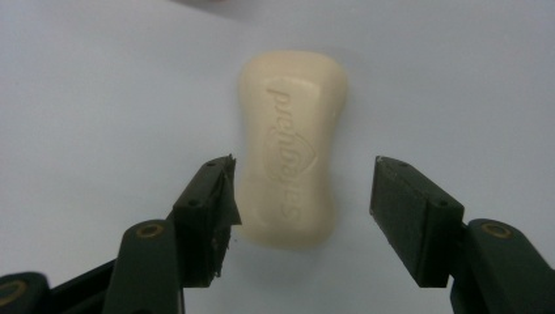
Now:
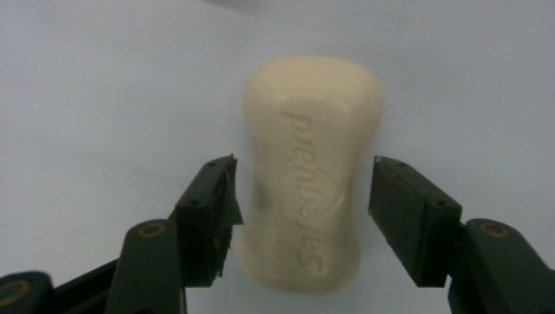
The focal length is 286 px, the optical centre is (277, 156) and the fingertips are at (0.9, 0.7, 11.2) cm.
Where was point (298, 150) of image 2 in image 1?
[280, 119]
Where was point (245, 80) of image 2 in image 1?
[238, 74]
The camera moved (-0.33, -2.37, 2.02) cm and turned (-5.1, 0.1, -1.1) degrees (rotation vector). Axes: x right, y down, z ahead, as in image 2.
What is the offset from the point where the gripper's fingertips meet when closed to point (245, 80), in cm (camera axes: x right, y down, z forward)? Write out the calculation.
Match in image 1: (238, 74)
Lens distortion: small
With the camera's turn undone = (238, 74) rotated by (5.1, -0.1, 1.1) degrees = (238, 45)
Shift in y = 45 - 80 = -35 px
Pixels from centre = 45 - 156 = -111 px
Depth = (focal length · move down - pixels from centre · move ahead) / shift = (286 · (-2.37) - (-111) · 2.02) / (-35) = (-677.82 - (-224.22)) / (-35) = -453.6 / (-35) = 13.0 cm
Right of the camera = (x - centre x) · depth / focal length = (245 - 277) · 13.0 / 286 = -1.5 cm
Down from the camera = (y - centre y) · depth / focal length = (80 - 156) · 13.0 / 286 = -3.5 cm
From the fingertips = (right, down, depth) - fingertips = (-1.5, -3.5, 13.0) - (0.9, 0.7, 11.2) = (-2.4, -4.2, 1.8) cm
Between the fingers? no
